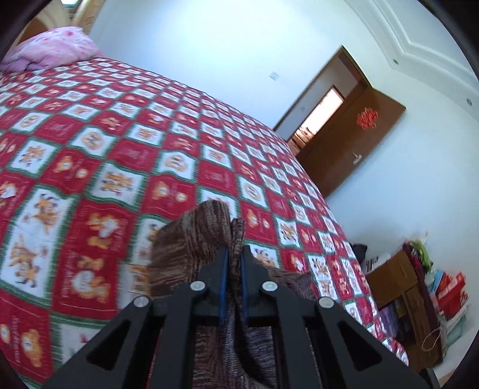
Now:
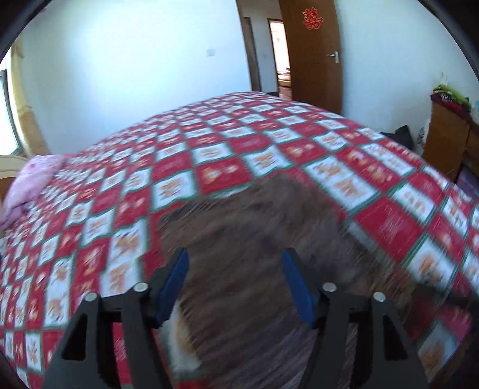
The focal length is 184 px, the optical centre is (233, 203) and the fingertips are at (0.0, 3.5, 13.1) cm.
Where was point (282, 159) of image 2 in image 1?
[297, 239]
